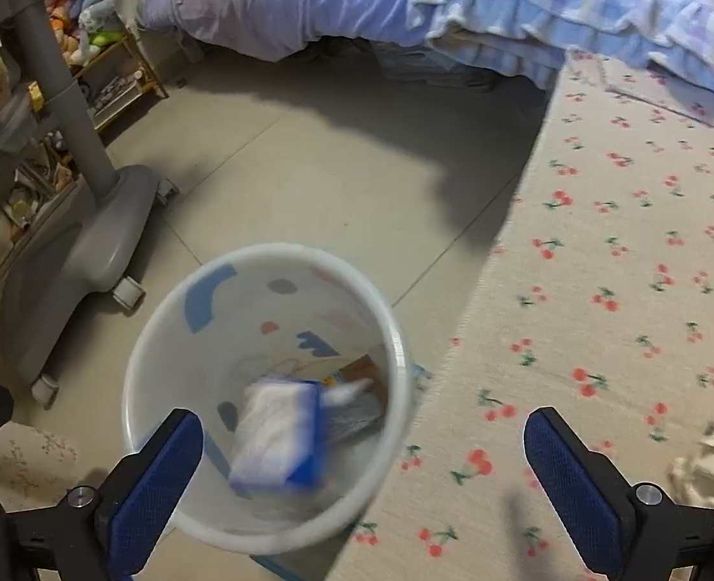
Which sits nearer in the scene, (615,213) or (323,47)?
(615,213)

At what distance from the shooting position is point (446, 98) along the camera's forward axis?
781 millimetres

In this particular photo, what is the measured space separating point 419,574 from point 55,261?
0.96 meters

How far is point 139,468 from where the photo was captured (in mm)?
76

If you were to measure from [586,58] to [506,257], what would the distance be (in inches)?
9.13

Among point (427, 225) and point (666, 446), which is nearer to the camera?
point (666, 446)

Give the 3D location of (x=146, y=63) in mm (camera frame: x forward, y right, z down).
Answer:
(1164, -797, -861)

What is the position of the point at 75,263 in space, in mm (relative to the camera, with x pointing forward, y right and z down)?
(679, -591, -60)

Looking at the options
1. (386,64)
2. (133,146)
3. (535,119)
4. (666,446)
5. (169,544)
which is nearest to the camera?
(666,446)

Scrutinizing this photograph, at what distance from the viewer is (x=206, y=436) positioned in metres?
0.29

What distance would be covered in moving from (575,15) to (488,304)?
11.92 inches

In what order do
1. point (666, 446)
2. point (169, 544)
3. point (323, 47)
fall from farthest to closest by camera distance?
1. point (323, 47)
2. point (169, 544)
3. point (666, 446)

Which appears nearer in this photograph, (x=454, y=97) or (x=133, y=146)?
(x=454, y=97)

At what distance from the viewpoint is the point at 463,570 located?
131 mm

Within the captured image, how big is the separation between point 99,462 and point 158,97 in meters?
1.37

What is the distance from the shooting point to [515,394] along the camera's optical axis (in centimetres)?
16.4

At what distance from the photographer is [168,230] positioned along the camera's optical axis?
0.81m

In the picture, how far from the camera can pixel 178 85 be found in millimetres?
1309

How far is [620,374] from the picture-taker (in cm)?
15.3

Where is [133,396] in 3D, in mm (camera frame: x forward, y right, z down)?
(222, -146, 68)

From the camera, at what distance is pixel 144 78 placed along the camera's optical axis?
3.969 ft

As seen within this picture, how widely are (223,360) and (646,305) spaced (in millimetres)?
302

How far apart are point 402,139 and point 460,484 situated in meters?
0.70
